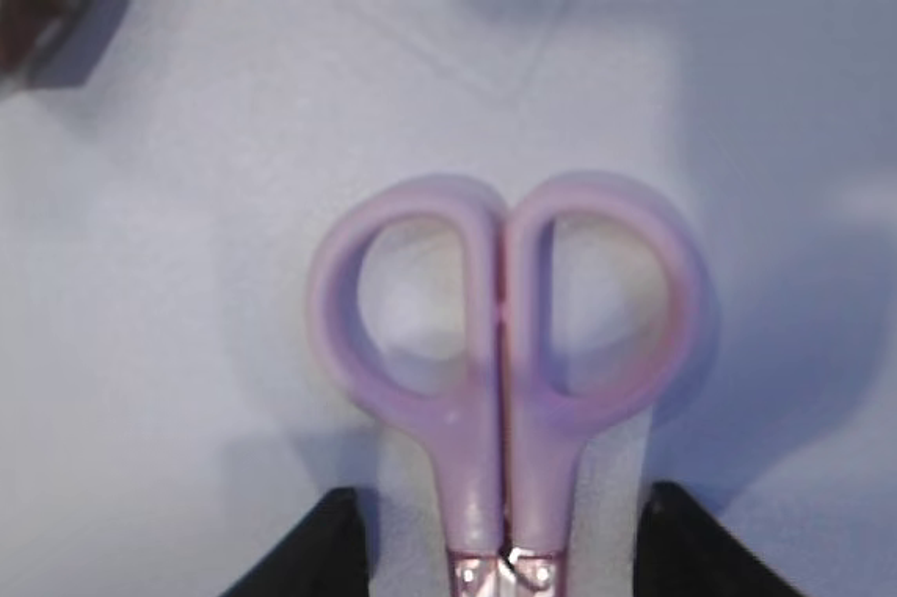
- Report the depth value at the pink scissors at (505,455). Report lengths in centimeters. No need to be exact. Leave out the unit.
= 11
- How should the TCP move vertically in its camera image, up or down, to point straight at the pink scissors at (505,455)?
= up
